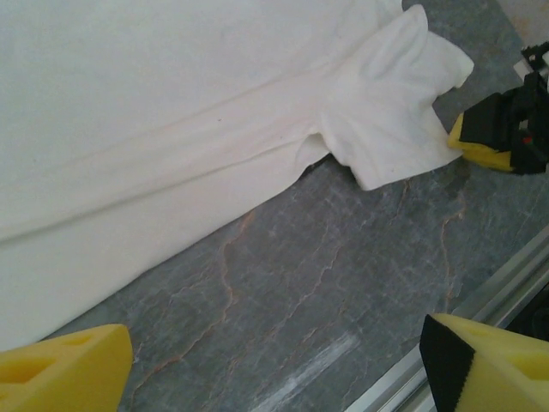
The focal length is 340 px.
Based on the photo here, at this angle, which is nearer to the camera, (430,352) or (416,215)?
(430,352)

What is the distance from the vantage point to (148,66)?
0.979 feet

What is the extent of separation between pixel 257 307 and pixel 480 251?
0.890ft

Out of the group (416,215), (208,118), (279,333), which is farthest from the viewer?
(416,215)

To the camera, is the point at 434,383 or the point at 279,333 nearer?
the point at 434,383

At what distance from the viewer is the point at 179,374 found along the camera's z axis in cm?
24.1

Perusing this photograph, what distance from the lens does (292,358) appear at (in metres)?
0.272

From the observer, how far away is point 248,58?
338 mm

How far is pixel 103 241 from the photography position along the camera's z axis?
0.811 feet

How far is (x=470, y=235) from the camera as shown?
38.0 cm

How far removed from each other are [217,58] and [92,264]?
0.218m

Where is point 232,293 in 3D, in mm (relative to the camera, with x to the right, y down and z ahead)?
(-31, 69, 270)

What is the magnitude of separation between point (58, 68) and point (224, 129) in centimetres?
14.1

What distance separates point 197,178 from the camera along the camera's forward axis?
0.936 feet

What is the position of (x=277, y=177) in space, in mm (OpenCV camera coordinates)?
(7, -27, 313)

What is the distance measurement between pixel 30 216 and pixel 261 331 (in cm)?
18.9

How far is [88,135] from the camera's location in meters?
0.264

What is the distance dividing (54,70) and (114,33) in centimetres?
6.3

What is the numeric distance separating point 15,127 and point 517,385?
31.3 centimetres

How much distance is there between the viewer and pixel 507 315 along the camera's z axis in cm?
35.8

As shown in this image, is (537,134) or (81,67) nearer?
(81,67)

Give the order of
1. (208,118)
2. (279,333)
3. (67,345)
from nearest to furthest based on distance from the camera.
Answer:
(67,345)
(279,333)
(208,118)

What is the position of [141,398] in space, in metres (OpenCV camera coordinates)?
(-0.088, 0.131, 0.229)
